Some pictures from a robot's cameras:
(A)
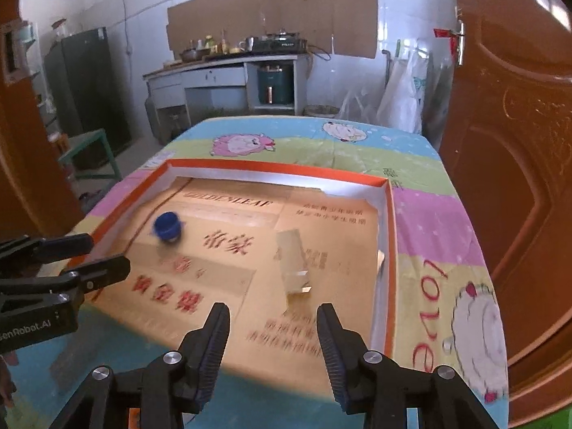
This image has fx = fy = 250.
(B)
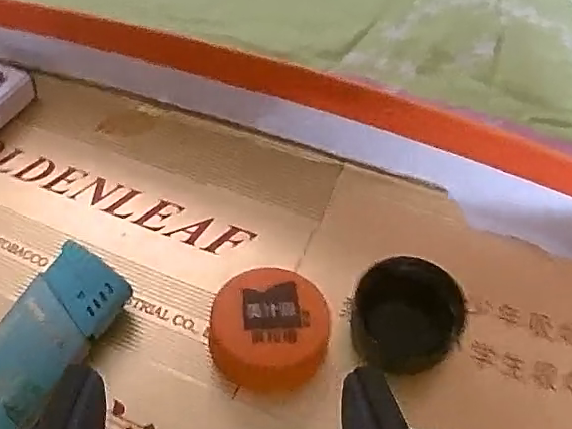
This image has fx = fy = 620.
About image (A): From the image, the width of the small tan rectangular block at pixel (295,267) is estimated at two centimetres.
